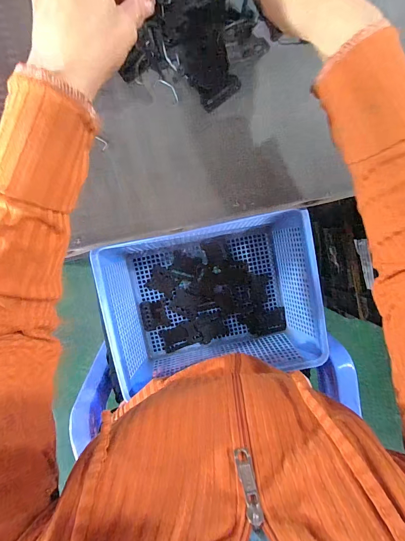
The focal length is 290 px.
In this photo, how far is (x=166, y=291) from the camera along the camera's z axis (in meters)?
0.50

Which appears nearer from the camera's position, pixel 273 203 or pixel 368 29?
pixel 368 29

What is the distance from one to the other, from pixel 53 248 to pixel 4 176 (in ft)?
0.20

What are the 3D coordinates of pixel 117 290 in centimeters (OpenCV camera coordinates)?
(-12.9, 3.1, 44.4)

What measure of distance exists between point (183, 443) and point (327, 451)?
0.326 ft

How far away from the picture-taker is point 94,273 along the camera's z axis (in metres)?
0.39

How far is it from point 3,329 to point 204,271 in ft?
1.06

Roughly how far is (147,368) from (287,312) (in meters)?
0.26

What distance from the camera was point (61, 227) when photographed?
230 mm

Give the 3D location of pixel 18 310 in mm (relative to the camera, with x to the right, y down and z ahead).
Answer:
(-139, 30, 222)

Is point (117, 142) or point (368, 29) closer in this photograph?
point (368, 29)

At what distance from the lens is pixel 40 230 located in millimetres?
217

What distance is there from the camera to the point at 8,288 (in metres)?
0.21

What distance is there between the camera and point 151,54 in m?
0.33

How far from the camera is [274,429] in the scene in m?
0.22

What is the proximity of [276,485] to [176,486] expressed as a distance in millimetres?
64

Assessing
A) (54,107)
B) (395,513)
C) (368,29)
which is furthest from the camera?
(368,29)

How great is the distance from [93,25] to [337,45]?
0.571 feet

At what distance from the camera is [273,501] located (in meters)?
0.17

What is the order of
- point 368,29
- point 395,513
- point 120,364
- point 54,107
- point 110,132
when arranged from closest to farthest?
point 395,513 < point 54,107 < point 368,29 < point 110,132 < point 120,364

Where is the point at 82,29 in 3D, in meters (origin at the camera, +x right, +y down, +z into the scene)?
(-0.078, -0.155, 0.189)

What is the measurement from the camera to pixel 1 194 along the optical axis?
19.7 cm

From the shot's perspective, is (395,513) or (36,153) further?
(36,153)
